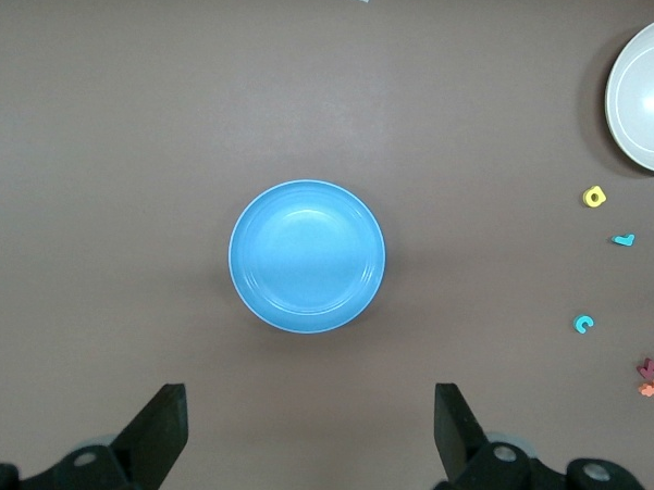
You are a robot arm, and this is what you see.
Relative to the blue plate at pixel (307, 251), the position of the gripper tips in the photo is lower.
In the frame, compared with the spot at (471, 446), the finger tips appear higher.
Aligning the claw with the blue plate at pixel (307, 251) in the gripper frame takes 0.031 m left and 0.005 m up.
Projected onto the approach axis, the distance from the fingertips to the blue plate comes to 0.390 m.
